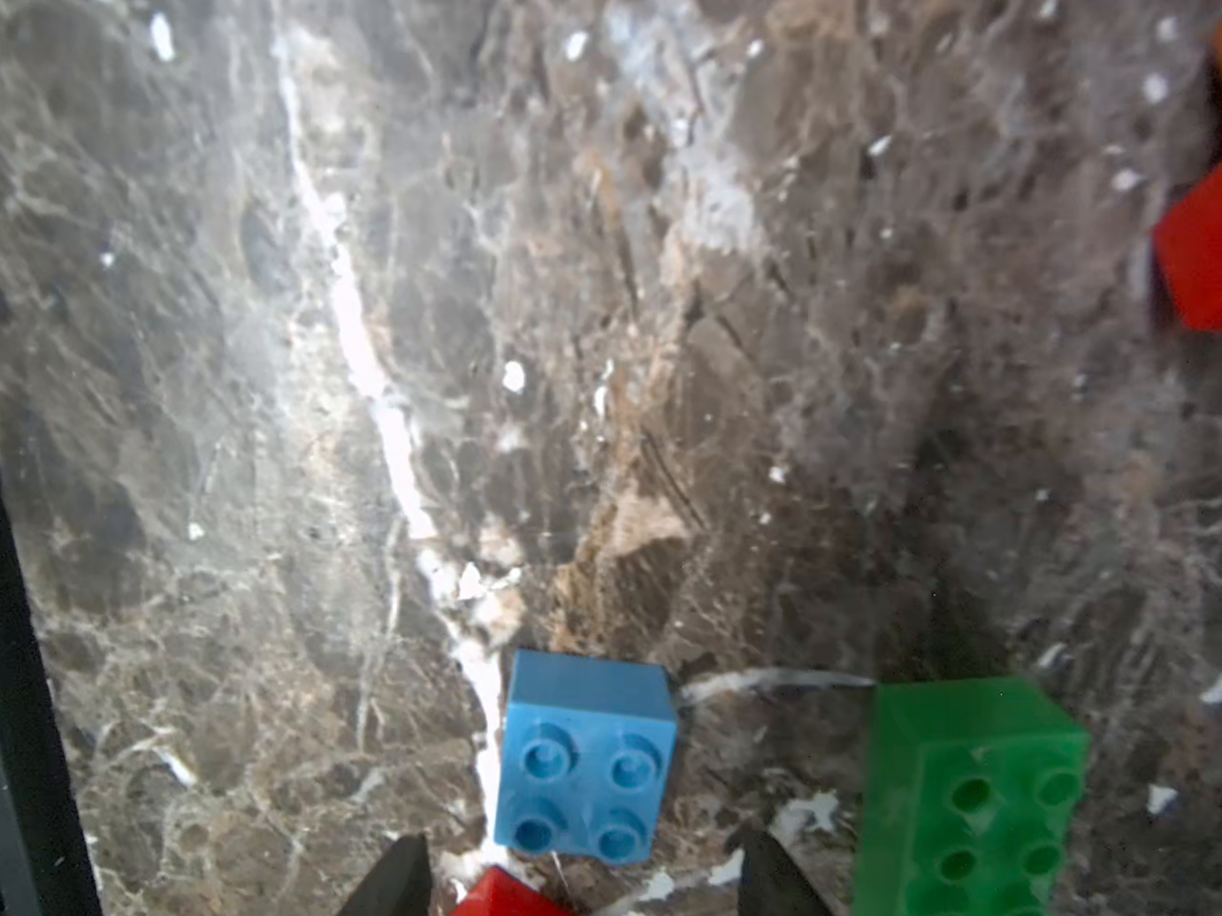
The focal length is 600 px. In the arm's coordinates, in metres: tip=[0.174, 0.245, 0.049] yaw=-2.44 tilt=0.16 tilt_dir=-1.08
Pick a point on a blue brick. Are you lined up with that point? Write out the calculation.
Blue brick: pixel (590, 716)
Where the gripper would land: (573, 777)
Offset right in the image ≈ 0.004 m
Offset up in the image ≈ 0.012 m
Image right, in the arm's axes = (cos(yaw), sin(yaw)) = (cos(-2.44), sin(-2.44)) = (-0.764, -0.645)
Image up, in the arm's axes = (-sin(yaw), cos(yaw)) = (0.645, -0.764)
Move = offset right · image right + offset up · image up = 0.004 · (-0.764, -0.645) + 0.012 · (0.645, -0.764) = (0.005, -0.012) m
Goal = tip + move = (0.174, 0.245) + (0.005, -0.012) = (0.179, 0.233) m
Length of the move = √(0.005² + (-0.012)²) = 0.013 m
Lined up (within 0.02 m)? 0.013 < 0.02, so yes
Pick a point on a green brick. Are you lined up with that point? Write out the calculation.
Green brick: pixel (979, 752)
Where the gripper would land: (573, 777)
Offset right in the image ≈ 0.076 m
Offset up in the image ≈ 0.006 m
Image right, in the arm's axes = (cos(yaw), sin(yaw)) = (cos(-2.44), sin(-2.44)) = (-0.764, -0.645)
Image up, in the arm's axes = (-sin(yaw), cos(yaw)) = (0.645, -0.764)
Move = offset right · image right + offset up · image up = 0.076 · (-0.764, -0.645) + 0.006 · (0.645, -0.764) = (-0.054, -0.054) m
Goal = tip + move = (0.174, 0.245) + (-0.054, -0.054) = (0.120, 0.191) m
Length of the move = √((-0.054)² + (-0.054)²) = 0.076 m
Lined up (within 0.02 m)? 0.076 ≥ 0.02, so no
